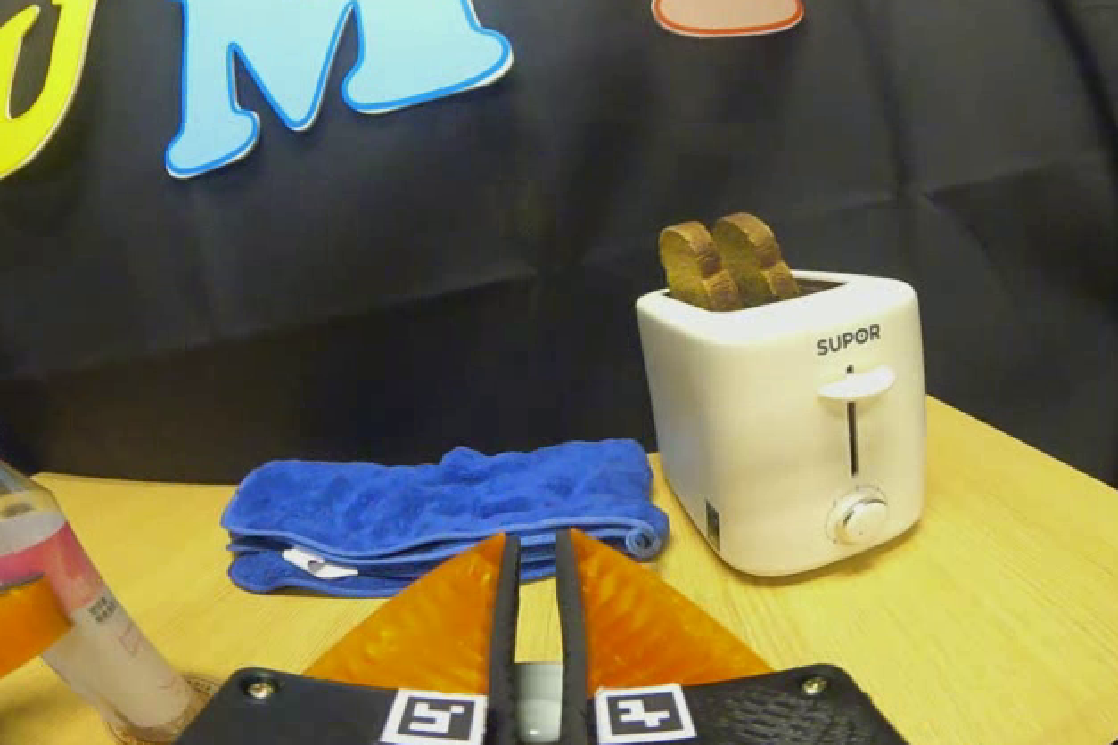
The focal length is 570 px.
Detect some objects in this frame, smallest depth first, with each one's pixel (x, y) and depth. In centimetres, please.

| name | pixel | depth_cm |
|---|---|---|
| white toaster | [790, 432] | 23.9 |
| toasted bread slice | [749, 252] | 33.0 |
| toasted bread slice | [696, 271] | 33.4 |
| blue towel | [334, 528] | 37.5 |

